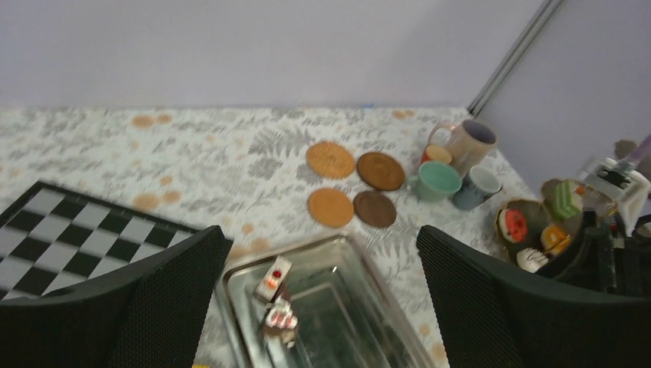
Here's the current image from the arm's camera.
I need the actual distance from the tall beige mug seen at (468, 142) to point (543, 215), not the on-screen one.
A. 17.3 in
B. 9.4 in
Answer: B.
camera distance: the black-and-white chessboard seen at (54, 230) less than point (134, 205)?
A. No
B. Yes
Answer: B.
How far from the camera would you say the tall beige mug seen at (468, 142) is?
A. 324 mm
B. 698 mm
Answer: B.
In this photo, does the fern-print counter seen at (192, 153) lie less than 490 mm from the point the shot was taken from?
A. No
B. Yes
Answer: A.
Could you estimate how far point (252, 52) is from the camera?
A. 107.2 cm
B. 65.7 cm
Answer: B.
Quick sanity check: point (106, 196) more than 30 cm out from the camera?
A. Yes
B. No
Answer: A.
